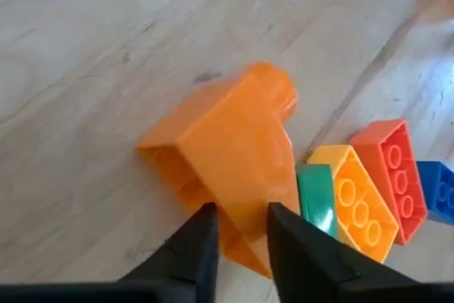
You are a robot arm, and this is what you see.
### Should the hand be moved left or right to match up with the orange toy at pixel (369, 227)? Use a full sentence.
Aligning the TCP with the orange toy at pixel (369, 227) requires a shift to the right.

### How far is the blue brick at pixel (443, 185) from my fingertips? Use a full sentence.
Measured at the fingertips, my distance to the blue brick at pixel (443, 185) is 17.1 centimetres.

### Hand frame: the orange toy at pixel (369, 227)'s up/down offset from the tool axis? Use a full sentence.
Seen from the wrist camera, the orange toy at pixel (369, 227) sits off the gripper axis vertically, at 3.0 centimetres down.

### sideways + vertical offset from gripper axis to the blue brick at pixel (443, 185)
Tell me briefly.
The gripper should go 14.0 centimetres right and 3.2 centimetres down.

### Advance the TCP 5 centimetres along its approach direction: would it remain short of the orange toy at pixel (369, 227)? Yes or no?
No.

